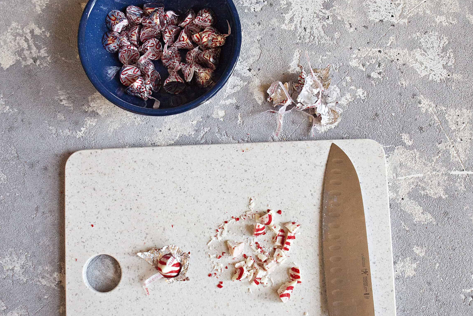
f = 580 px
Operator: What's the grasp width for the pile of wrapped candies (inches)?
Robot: 4.5 in
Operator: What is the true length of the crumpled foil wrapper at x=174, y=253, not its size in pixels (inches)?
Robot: 2.0 in.
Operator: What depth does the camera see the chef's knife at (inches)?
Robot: Depth: 21.5 in.
